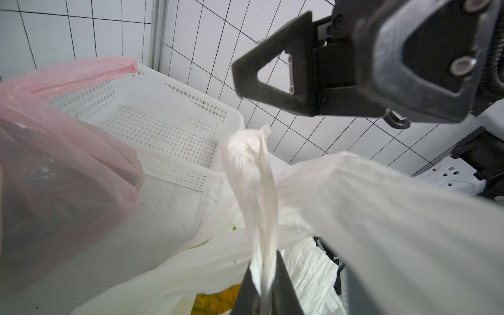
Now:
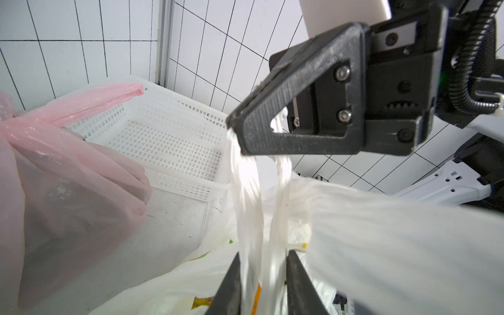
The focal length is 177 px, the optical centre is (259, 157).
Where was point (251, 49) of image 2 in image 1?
[250, 37]
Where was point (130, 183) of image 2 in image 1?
[122, 166]
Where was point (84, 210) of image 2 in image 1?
[70, 192]
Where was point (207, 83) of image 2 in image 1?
[203, 72]
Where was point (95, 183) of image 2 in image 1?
[84, 164]
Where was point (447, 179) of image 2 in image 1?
[445, 174]
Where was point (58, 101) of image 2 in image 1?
[41, 70]
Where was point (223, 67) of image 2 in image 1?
[220, 55]
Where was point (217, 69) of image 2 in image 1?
[214, 56]
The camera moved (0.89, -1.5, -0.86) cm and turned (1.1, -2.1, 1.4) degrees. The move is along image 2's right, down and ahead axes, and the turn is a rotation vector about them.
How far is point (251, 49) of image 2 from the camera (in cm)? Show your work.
In image 1: (250, 37)
Lens distortion: small, but non-square pixels can throw off triangulation
Estimated depth ≈ 55.5 cm
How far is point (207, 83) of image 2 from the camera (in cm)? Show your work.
In image 1: (203, 72)
Lens distortion: small
With the camera's turn undone = (203, 72) rotated by (-1.1, 2.1, -1.4) degrees = (209, 78)
Disparity in y = 78 − 83 = -5 px, too small to triangulate
Estimated depth ≈ 65.8 cm
